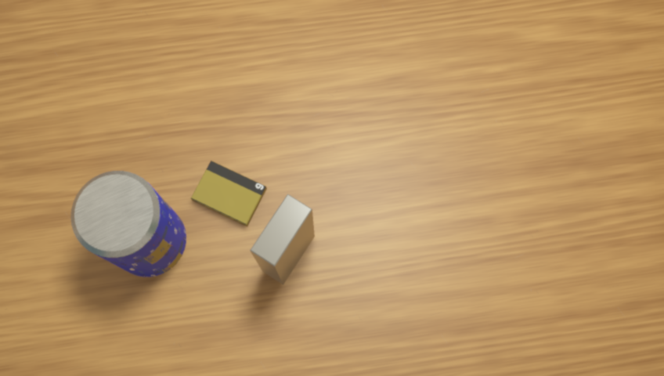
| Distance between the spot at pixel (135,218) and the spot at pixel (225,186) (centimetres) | 13.3 centimetres |
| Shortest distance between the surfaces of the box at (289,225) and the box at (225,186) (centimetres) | 3.3 centimetres |
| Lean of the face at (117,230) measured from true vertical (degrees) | 90° |
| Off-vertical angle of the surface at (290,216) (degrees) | 90° |
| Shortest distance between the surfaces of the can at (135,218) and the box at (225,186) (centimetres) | 1.8 centimetres |
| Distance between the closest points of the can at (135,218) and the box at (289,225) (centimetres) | 7.1 centimetres |
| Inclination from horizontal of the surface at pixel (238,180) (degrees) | 0° |
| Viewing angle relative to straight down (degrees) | 14° |
